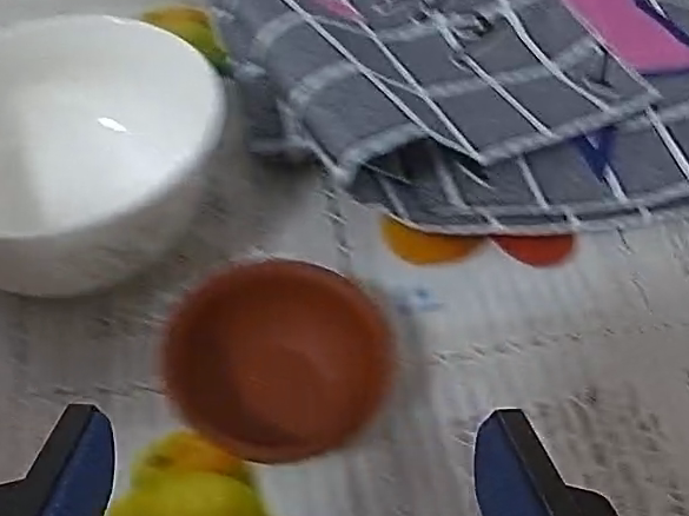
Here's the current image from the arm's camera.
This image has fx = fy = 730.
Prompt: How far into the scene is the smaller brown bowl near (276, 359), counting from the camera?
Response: 0.241 m

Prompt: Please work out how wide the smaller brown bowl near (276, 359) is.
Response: 0.072 m

